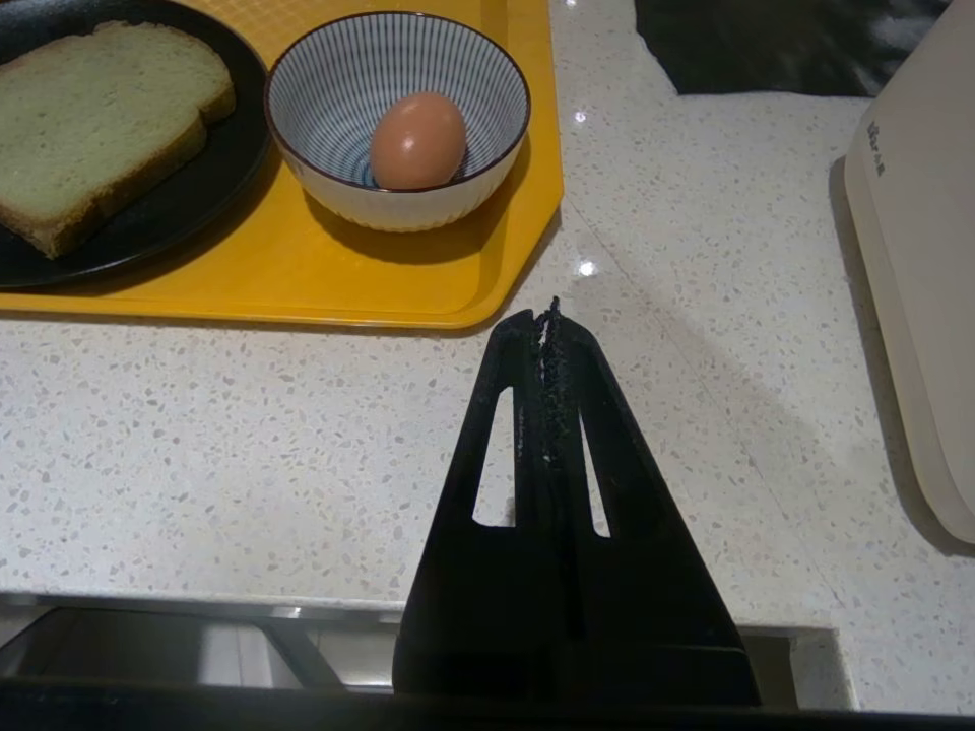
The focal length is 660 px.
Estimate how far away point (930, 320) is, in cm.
25.6
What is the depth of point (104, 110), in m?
0.313
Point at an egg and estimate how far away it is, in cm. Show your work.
Location: (418, 140)
Edges: (372, 141), (466, 141)
Apparent size = 466 - 372 = 94 px
Physical size ≈ 4.3 cm
Depth = focal length · physical size / apparent size = 660 · 4.3 / 94 = 30.2 cm
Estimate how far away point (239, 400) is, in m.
0.277
